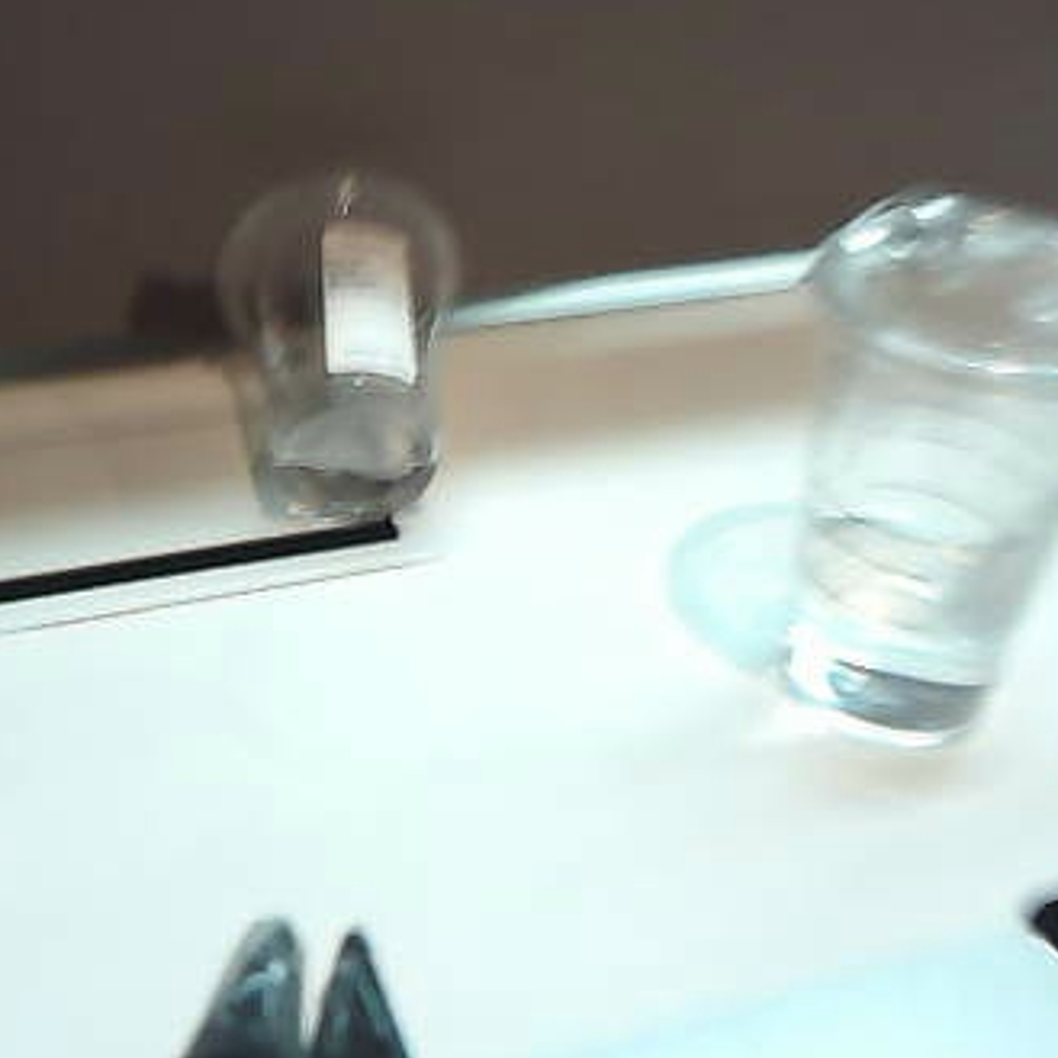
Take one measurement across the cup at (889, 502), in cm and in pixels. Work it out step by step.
Physical size: about 16.3 cm
Edges: (795, 688), (1036, 215)
Size in pixels = sqrt((1036 - 795)^2 + (688 - 215)^2) = 531 px
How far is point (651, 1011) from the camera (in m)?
0.369
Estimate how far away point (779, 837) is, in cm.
41.8
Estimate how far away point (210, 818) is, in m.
0.415
